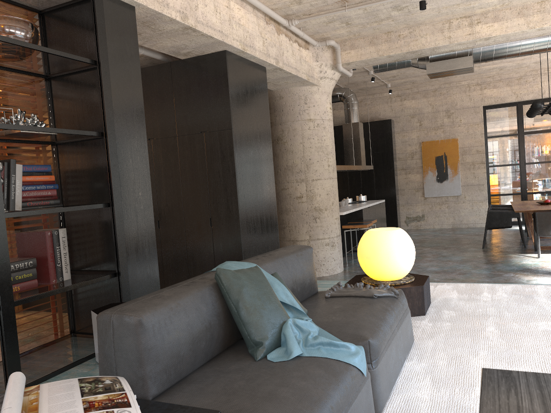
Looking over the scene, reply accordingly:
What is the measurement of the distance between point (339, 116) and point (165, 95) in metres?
8.90

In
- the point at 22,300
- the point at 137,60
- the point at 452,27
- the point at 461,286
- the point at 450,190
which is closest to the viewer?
the point at 22,300

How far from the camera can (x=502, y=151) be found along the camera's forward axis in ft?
40.3

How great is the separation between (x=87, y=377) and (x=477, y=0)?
646 centimetres

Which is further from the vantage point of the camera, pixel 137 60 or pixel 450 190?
pixel 450 190

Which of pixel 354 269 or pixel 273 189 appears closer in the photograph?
pixel 273 189

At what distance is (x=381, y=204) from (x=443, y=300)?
7321mm

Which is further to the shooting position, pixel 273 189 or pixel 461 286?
pixel 273 189

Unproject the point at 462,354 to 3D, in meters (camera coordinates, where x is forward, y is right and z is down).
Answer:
(2.81, 1.10, 0.87)

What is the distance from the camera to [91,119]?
3.58 m

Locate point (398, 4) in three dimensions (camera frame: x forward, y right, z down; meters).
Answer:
(5.96, 1.54, -2.53)

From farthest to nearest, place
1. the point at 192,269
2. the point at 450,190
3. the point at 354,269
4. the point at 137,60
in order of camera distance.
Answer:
the point at 450,190
the point at 354,269
the point at 192,269
the point at 137,60

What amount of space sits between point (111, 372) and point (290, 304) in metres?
0.93

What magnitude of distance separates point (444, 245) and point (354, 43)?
4742mm

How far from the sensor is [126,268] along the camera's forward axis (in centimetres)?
353

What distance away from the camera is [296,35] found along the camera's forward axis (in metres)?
6.67

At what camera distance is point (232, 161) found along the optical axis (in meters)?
5.21

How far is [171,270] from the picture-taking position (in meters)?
5.66

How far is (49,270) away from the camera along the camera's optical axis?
321 centimetres

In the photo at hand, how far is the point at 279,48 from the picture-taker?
612 centimetres

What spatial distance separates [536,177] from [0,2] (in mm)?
12139

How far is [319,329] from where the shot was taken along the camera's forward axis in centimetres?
223

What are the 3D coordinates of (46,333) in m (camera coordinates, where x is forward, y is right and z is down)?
(3.60, -1.73, 0.96)
